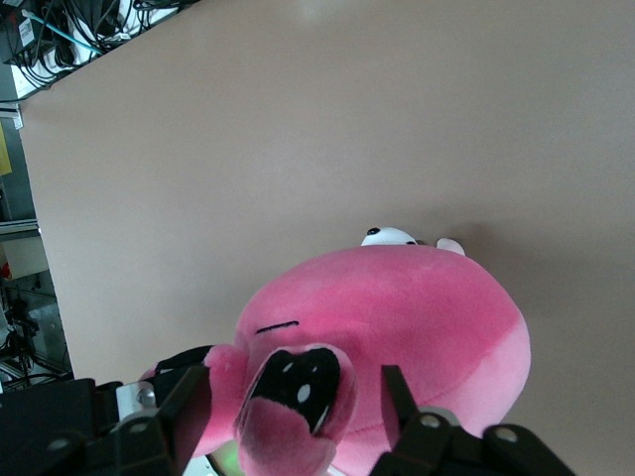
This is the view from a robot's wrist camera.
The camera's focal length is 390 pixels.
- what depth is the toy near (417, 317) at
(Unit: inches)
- 7.2 in
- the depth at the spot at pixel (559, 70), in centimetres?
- 40.3 cm
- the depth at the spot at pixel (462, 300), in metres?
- 0.193 m
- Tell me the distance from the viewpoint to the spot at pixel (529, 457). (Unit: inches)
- 3.6 in
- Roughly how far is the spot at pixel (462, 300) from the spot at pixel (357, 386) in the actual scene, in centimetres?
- 7.2 cm
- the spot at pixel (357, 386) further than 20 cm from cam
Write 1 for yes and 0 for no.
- 0
